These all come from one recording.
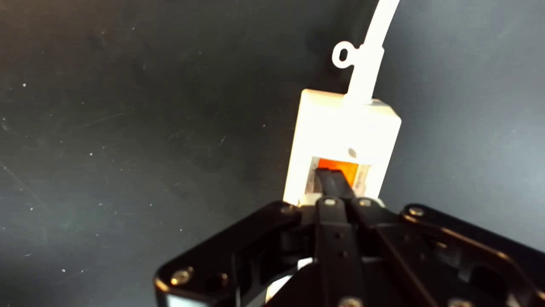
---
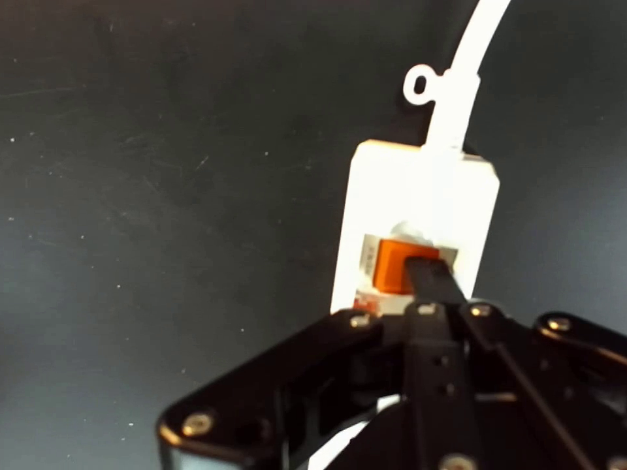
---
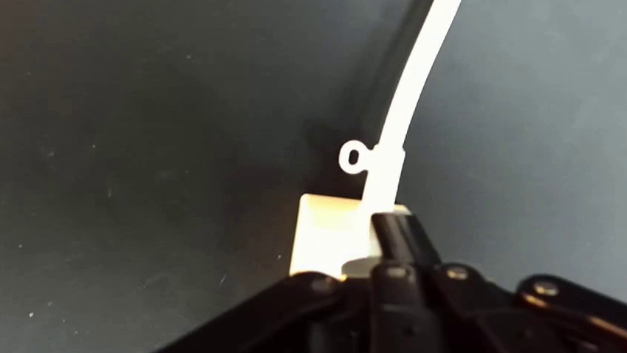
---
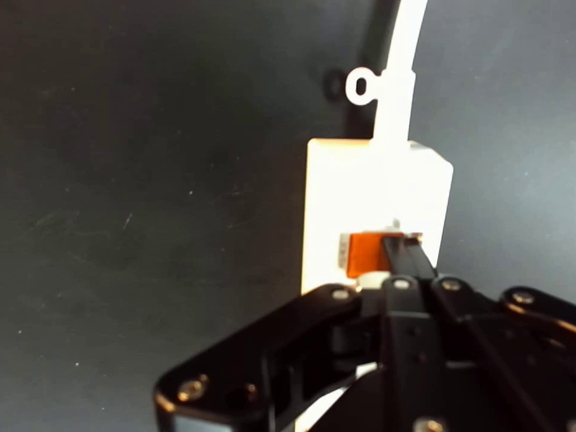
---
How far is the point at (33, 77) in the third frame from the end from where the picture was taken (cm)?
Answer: 21.7
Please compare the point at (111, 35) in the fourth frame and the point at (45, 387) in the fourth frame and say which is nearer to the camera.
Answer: point at (111, 35) in the fourth frame
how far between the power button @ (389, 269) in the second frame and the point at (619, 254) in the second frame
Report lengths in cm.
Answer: 9.9
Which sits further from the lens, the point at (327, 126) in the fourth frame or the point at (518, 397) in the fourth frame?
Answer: point at (327, 126) in the fourth frame
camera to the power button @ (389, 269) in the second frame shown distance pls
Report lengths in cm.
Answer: 17.1
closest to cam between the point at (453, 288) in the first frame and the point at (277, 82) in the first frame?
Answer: point at (453, 288) in the first frame
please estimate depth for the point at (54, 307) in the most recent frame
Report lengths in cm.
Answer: 20.8
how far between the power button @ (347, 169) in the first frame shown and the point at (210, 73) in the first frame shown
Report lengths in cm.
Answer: 9.9
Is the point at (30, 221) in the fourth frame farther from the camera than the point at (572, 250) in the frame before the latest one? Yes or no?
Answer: no
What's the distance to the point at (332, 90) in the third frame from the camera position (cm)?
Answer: 22.7
